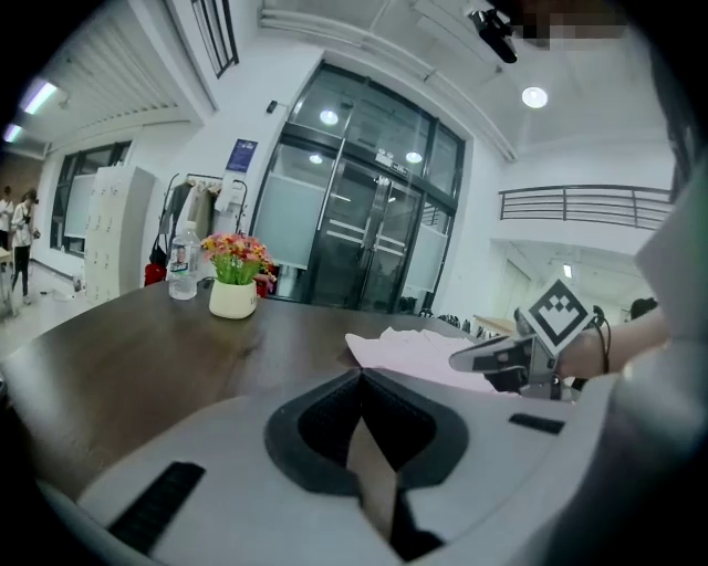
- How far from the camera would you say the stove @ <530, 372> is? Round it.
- The camera can't see the stove from here.
